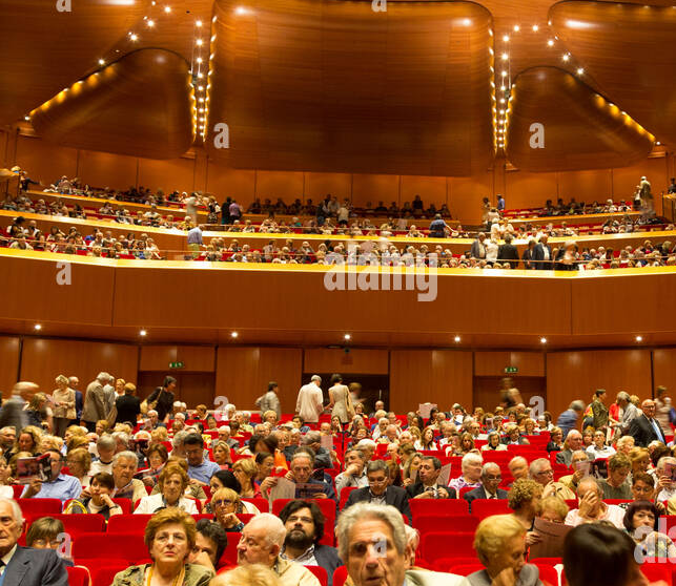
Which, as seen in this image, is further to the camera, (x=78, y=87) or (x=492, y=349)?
(x=78, y=87)

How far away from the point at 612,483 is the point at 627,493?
0.16m

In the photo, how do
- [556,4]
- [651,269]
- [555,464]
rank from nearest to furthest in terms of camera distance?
[555,464] → [651,269] → [556,4]

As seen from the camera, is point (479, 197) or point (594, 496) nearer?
point (594, 496)

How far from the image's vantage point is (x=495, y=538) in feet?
9.76

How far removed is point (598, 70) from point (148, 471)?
1549cm

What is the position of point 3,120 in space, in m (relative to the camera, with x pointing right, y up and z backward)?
(-7.71, 3.98, -20.72)

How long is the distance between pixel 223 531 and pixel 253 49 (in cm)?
1731

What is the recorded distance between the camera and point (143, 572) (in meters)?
3.19

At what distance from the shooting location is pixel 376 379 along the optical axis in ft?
53.7

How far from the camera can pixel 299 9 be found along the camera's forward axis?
61.4 feet

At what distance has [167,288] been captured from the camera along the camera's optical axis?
1503 cm

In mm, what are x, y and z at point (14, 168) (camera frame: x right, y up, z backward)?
(-8083, 3096, -22362)

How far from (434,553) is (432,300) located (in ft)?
35.6

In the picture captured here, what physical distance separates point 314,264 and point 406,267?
1619 millimetres

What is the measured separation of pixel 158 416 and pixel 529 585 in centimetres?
800

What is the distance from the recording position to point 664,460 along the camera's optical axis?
5.82m

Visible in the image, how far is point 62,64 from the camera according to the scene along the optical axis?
63.9 feet

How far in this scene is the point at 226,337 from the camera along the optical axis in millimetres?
15779

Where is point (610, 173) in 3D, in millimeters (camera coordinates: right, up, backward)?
(7611, 3314, -24061)

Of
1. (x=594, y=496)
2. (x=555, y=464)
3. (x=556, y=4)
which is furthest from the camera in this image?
(x=556, y=4)

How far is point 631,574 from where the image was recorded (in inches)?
92.7
